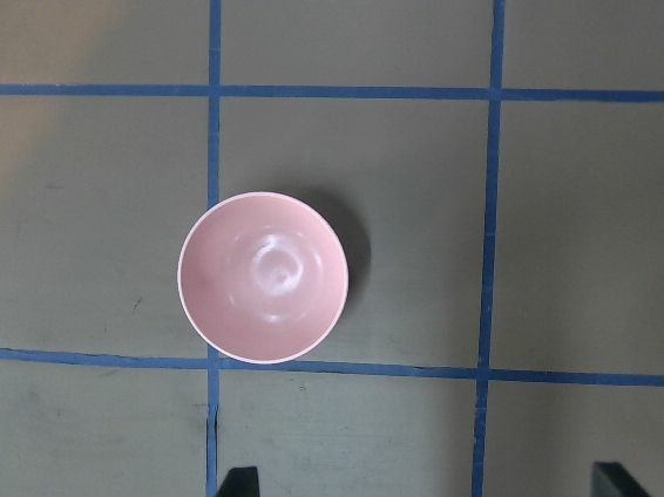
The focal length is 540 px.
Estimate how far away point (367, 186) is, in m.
0.47
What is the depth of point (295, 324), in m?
0.46
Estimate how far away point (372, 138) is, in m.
0.47
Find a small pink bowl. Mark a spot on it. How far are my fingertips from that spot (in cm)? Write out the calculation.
Where the fingertips would meet: at (420, 478), depth ≈ 16.0 cm
Small pink bowl: at (262, 270), depth ≈ 47.0 cm
Forward = object depth - fingertip depth = 47.0 - 16.0 = 31.0 cm
Right of the fingertips ≈ -11.3 cm
Down from the fingertips ≈ -6.9 cm
Straight-line distance = sqrt(forward^2 + right^2 + down^2) = sqrt(31.0^2 + (-11.3)^2 + (-6.9)^2) = 33.7 cm
